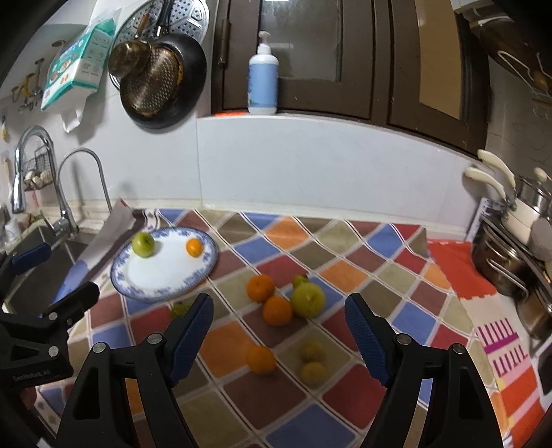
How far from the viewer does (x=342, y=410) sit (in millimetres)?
165

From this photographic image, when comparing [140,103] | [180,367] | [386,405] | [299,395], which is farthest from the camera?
[140,103]

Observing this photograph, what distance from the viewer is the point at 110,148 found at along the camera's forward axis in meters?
0.396

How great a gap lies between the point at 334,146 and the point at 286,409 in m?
0.426

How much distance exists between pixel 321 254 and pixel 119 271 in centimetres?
39.1

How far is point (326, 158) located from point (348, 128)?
0.258 feet

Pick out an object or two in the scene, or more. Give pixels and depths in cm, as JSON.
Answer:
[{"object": "oranges", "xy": [276, 310], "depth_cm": 25.2}, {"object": "larger apple", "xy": [308, 298], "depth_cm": 25.8}, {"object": "small greenish fruits", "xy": [313, 373], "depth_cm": 19.2}, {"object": "cloth", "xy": [390, 273], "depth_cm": 36.1}]

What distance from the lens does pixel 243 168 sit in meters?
0.419

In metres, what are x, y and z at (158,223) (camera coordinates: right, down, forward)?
(-0.297, -0.034, 0.463)

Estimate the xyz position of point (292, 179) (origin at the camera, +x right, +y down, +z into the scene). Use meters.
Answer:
(0.027, -0.118, 0.424)

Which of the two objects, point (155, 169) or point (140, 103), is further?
point (155, 169)

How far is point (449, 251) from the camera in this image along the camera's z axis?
41.0 centimetres

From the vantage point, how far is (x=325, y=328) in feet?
0.867

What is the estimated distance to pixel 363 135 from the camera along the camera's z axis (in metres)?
0.359

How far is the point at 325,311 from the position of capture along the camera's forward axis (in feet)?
0.953

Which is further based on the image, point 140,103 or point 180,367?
point 140,103

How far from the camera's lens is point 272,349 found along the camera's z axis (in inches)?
9.24

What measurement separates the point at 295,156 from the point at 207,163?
0.614 ft
